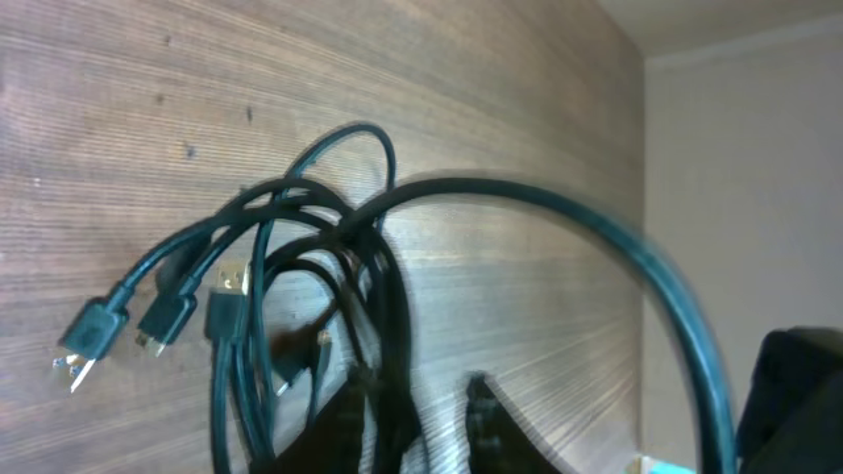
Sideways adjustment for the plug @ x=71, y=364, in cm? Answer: left 15.4 cm
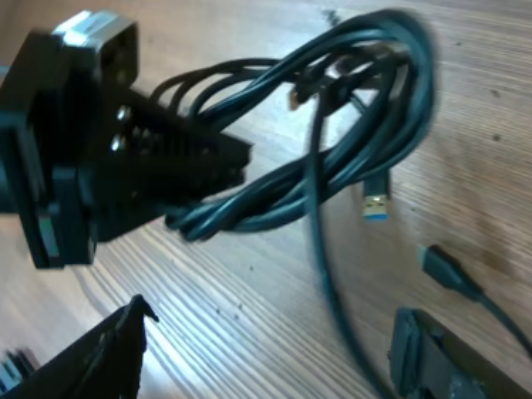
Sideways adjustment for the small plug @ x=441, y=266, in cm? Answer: right 11.3 cm
